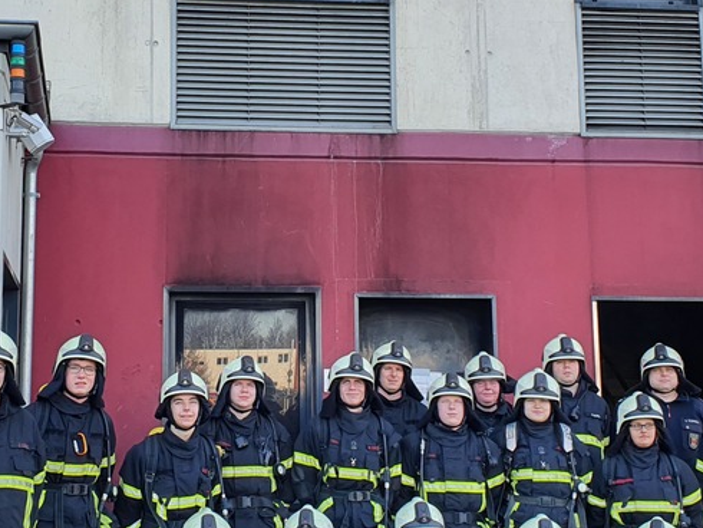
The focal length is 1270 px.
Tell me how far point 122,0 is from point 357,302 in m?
2.83

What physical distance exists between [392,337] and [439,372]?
44 cm

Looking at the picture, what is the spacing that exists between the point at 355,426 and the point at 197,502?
1068 mm

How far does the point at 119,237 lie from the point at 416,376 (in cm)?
241

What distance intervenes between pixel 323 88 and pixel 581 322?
2.60m

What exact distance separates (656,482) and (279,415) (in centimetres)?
283

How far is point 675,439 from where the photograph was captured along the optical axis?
27.2 ft

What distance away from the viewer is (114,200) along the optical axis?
9.08 metres

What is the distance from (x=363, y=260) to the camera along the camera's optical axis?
30.8 ft

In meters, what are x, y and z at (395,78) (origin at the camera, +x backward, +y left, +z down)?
(-9.61, -0.33, -1.41)

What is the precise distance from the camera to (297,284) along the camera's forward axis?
926 cm

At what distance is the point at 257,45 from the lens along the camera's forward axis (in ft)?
31.1

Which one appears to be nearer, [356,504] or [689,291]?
[356,504]

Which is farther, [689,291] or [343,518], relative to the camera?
[689,291]

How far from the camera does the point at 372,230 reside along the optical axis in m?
9.42

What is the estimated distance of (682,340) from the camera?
11.0m

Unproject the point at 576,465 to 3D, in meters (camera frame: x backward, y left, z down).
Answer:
(-7.73, -1.33, 1.19)

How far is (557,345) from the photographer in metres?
8.42

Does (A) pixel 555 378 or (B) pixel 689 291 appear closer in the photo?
(A) pixel 555 378

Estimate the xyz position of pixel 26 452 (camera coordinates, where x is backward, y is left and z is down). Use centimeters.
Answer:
(-603, 155, 90)

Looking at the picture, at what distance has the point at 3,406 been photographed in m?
6.11
